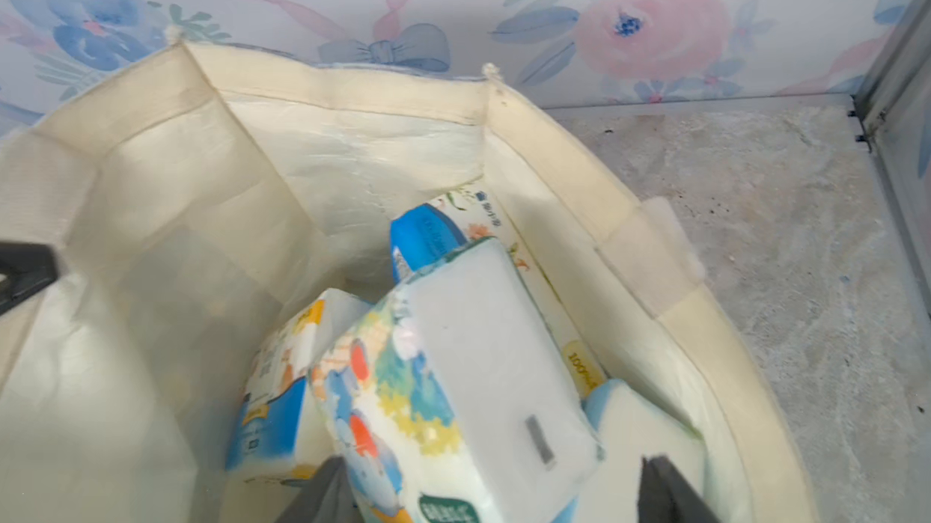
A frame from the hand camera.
[request] What forward advance puts the fingertips level with the green-white pack seen at x=463, y=396? Answer in meters. A rough figure will do.
[reply] 0.05
[request] Is the green-white pack seen at x=463, y=396 on the left or right of the gripper as seen in the photo?
[reply] left
